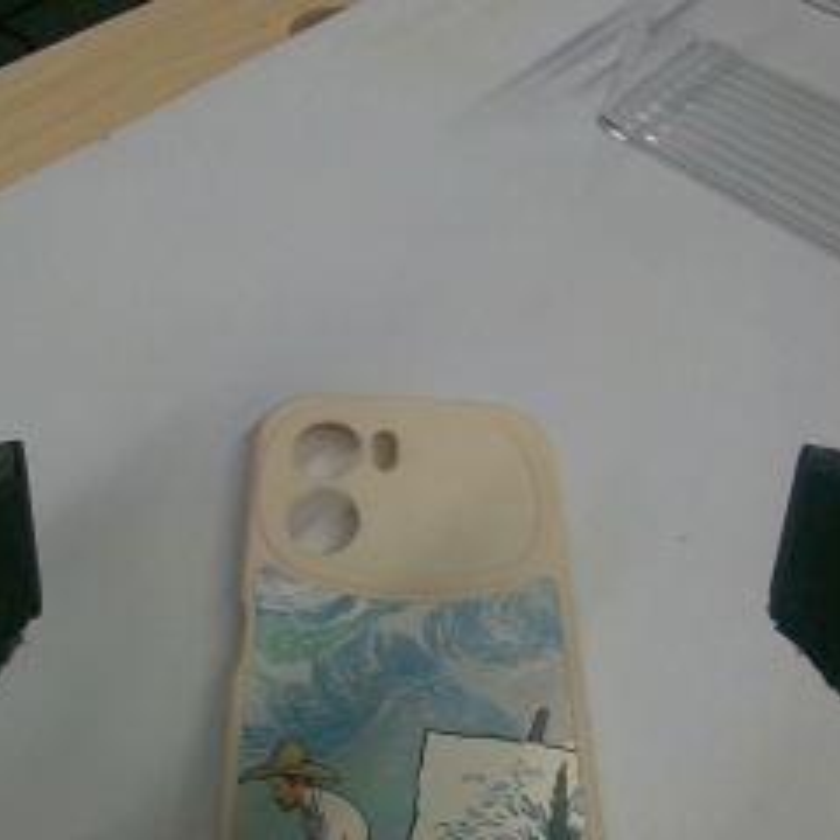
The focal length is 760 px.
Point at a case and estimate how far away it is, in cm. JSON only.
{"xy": [407, 614], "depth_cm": 18.6}
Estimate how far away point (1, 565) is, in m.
0.079
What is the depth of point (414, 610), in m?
0.186
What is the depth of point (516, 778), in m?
0.167
